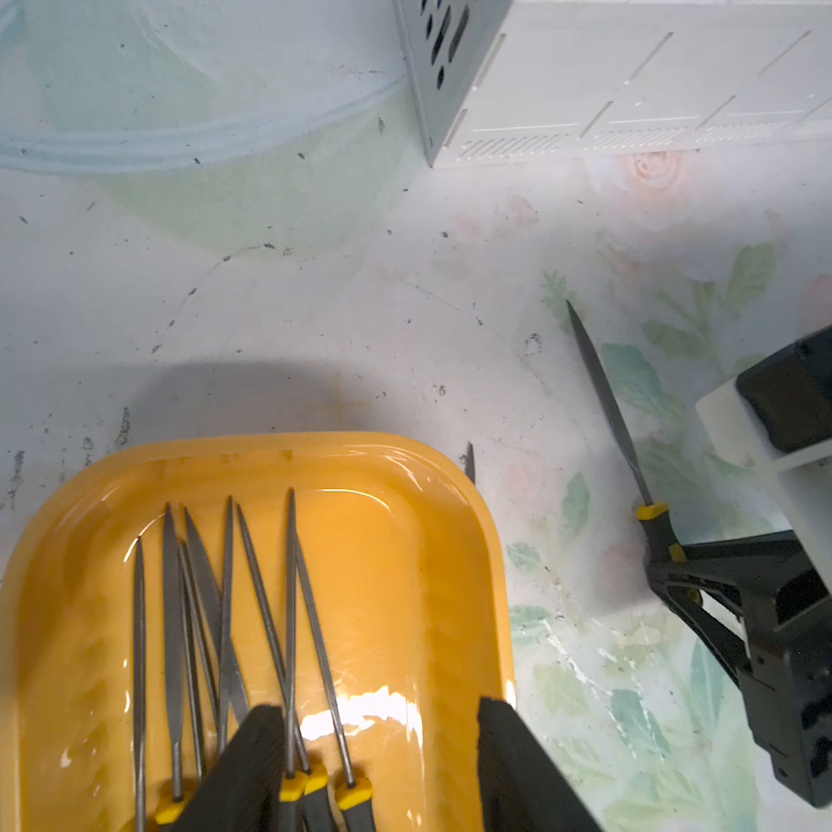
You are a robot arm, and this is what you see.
the tall white slotted organiser located at column 535, row 79 relative to the jaws, all three axes please
Give it in centimeters. No need to be exact.
Right 7 cm, up 13 cm, forward 19 cm.

How far is the tray located at column 401, row 547 from the end of the gripper fingers in centimeters? No need to be exact.
14 cm.

